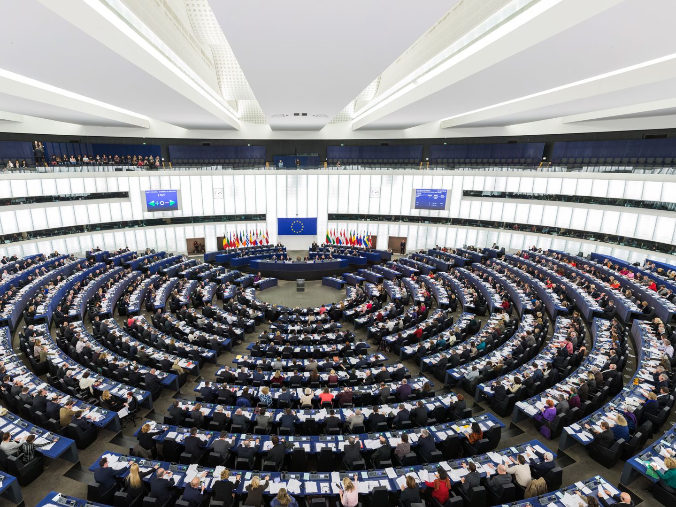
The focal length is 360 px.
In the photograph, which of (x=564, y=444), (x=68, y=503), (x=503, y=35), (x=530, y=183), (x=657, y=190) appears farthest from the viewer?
(x=530, y=183)

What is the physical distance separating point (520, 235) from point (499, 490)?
2855 cm

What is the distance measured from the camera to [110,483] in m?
7.63

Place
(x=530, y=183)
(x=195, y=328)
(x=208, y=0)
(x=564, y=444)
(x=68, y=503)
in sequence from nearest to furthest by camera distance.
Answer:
(x=68, y=503) < (x=208, y=0) < (x=564, y=444) < (x=195, y=328) < (x=530, y=183)

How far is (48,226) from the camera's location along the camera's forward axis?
27285 millimetres

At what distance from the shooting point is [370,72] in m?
15.0

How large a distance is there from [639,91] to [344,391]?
18.4 metres

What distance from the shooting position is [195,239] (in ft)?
113

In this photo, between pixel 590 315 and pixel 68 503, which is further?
pixel 590 315

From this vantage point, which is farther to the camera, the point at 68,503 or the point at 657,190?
the point at 657,190

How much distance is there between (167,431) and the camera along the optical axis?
9.28m

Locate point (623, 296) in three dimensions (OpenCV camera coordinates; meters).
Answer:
(13.89, 2.12, 19.36)

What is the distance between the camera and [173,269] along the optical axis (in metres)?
25.5

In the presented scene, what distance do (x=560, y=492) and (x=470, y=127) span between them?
109 feet

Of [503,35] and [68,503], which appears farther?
[503,35]

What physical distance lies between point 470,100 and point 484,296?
10809 mm

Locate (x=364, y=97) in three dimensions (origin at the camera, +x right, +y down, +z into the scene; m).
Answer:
(1.83, -11.47, 27.11)

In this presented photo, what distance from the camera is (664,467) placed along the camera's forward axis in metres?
8.70

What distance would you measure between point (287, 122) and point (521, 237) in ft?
73.5

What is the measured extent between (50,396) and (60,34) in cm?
1055

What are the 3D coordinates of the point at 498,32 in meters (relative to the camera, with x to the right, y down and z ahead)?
(5.31, -7.43, 12.81)

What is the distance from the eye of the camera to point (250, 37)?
10918 millimetres

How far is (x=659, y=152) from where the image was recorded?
29841mm
